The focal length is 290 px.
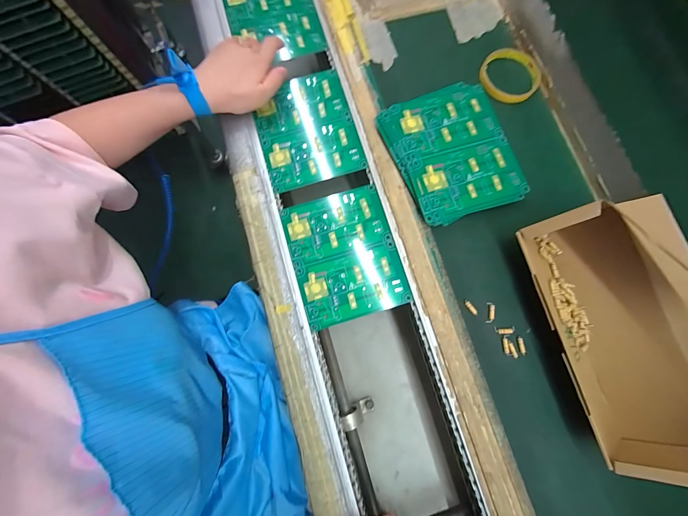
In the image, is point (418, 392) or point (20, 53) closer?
point (418, 392)

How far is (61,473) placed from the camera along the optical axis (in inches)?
6.73

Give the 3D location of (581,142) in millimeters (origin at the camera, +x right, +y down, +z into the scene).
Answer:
(323, -157, 394)

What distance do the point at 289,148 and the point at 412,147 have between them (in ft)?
0.568

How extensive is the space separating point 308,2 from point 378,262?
0.437m

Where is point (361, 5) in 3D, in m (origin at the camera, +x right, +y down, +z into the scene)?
(0.027, -0.396, 0.453)

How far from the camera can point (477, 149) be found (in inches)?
15.04

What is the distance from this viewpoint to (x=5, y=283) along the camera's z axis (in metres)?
0.178

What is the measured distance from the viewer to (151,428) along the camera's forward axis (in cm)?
22.4

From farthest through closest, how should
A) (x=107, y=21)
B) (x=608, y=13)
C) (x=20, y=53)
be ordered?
(x=608, y=13)
(x=107, y=21)
(x=20, y=53)

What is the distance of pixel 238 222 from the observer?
114.4 cm

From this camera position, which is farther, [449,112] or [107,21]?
[107,21]

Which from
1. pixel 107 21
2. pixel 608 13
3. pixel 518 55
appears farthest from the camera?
pixel 608 13

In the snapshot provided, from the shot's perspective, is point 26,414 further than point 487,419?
No

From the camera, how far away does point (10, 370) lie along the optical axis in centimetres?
16.5

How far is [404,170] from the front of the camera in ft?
1.255

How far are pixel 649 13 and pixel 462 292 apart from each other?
193.2 cm

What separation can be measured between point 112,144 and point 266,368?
0.383 meters

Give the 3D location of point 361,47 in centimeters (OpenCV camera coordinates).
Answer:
(2.6, -31.2, 43.0)

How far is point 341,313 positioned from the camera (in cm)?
37.2

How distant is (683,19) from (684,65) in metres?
0.180

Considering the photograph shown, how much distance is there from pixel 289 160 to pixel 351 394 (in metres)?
0.362

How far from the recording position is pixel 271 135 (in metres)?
0.419
